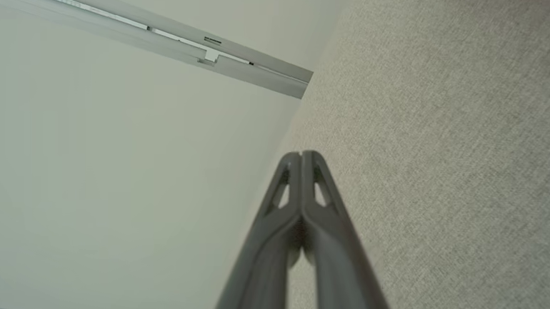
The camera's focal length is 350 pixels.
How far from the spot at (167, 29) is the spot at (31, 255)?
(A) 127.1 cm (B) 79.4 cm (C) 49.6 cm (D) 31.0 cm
B
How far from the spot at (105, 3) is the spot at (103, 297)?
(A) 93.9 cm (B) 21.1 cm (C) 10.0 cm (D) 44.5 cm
A
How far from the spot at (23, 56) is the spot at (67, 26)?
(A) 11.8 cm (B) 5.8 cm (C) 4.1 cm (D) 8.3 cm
A
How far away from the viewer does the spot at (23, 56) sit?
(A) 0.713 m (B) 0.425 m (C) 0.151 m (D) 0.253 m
A
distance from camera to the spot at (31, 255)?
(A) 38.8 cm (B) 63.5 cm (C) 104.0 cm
C
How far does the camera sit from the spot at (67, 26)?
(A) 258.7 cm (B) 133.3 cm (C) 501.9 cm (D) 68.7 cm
D
